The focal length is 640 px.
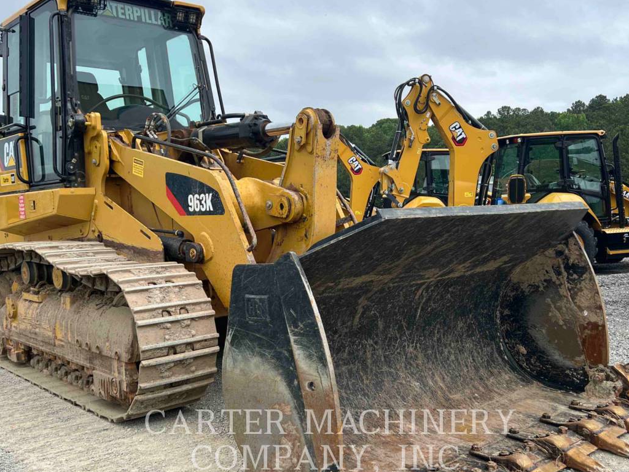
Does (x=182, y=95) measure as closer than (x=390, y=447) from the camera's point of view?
No

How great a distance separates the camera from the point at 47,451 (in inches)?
135

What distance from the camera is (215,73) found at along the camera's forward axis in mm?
5740

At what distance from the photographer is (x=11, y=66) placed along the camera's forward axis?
569 cm

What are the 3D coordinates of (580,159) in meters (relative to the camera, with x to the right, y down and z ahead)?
(4.49, -1.28, 10.85)

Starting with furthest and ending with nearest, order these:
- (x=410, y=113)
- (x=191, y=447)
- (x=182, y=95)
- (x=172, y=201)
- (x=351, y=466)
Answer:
1. (x=410, y=113)
2. (x=182, y=95)
3. (x=172, y=201)
4. (x=191, y=447)
5. (x=351, y=466)

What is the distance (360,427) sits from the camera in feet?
10.4

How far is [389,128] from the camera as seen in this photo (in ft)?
106

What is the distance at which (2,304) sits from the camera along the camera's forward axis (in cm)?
544

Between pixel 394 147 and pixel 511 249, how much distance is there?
5.70m

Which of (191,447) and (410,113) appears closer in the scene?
(191,447)

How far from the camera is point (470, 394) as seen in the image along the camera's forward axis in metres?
3.70

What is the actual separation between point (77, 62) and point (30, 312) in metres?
1.95

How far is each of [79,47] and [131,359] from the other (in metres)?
2.63

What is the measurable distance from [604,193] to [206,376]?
9275mm

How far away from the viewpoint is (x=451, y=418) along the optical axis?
3.41 metres

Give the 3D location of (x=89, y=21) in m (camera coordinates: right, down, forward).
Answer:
(-1.74, -1.65, 5.03)

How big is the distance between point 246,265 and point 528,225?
172 centimetres

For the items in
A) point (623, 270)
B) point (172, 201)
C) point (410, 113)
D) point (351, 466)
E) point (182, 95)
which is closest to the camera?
point (351, 466)

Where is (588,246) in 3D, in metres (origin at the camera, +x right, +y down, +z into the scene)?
(4.35, 0.17, 10.13)

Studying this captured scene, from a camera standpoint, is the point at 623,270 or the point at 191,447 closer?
the point at 191,447

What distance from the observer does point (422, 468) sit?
284 centimetres

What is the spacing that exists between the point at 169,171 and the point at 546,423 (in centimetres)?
277
